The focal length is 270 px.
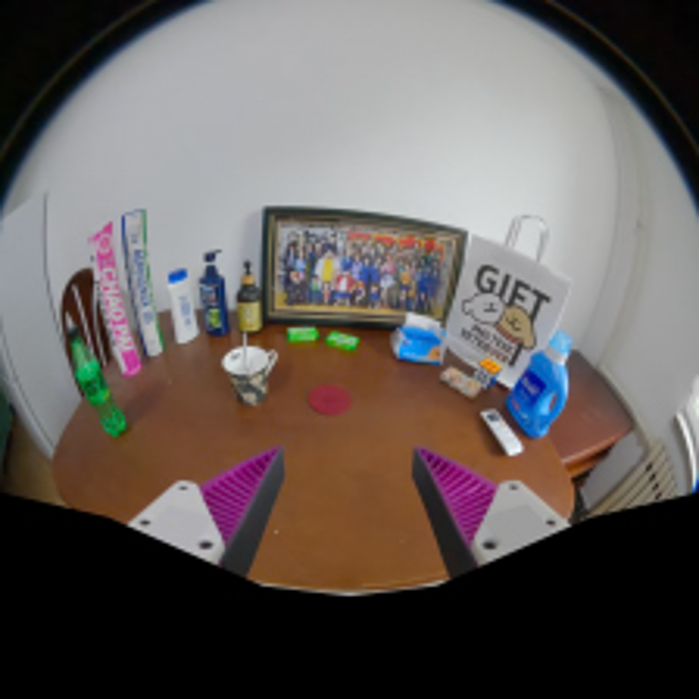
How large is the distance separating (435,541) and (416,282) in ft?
2.34

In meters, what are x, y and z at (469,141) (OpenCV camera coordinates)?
(0.388, -0.669, 0.621)

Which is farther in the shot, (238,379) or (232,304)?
(232,304)

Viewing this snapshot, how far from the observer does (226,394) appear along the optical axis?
1.806 feet

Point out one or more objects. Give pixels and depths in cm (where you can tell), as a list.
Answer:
- green plastic bottle (98, 388)
- small white cup (251, 369)
- brown wooden worktop (344, 438): 49.8 cm

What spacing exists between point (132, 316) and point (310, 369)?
0.53 m

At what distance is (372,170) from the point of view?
67.8 centimetres

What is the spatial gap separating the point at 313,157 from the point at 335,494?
2.716 feet

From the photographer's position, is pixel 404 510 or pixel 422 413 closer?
pixel 404 510

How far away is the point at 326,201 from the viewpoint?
2.368 ft

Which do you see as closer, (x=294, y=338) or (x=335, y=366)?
(x=335, y=366)

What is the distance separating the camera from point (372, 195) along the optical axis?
28.48 inches

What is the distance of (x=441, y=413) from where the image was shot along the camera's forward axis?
0.58m

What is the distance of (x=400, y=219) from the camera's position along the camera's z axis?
0.71 meters

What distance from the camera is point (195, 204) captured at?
66.0 centimetres

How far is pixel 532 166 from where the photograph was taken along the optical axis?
0.65 m

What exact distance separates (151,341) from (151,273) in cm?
34.7

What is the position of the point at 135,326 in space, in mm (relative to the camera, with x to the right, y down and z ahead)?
(-576, -60, 561)
